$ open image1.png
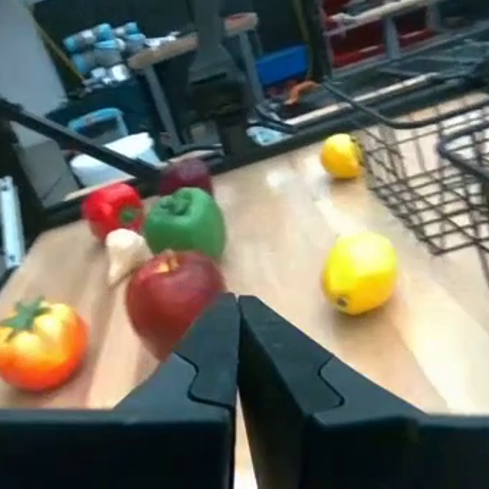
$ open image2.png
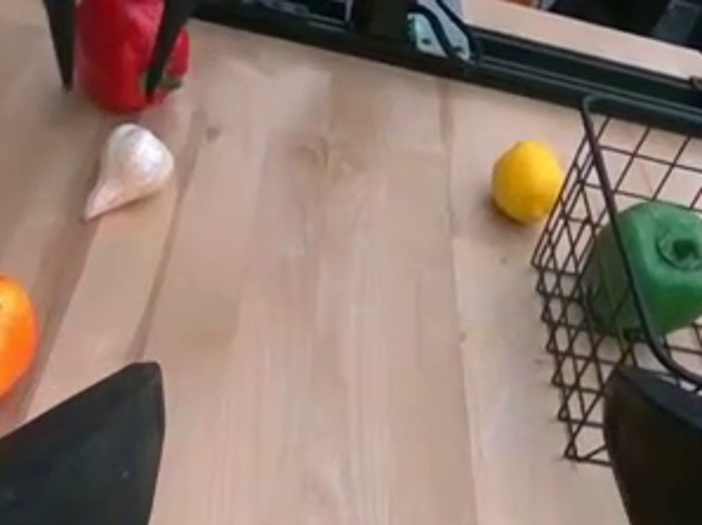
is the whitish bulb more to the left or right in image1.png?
left
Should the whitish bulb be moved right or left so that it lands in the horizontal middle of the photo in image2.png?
right
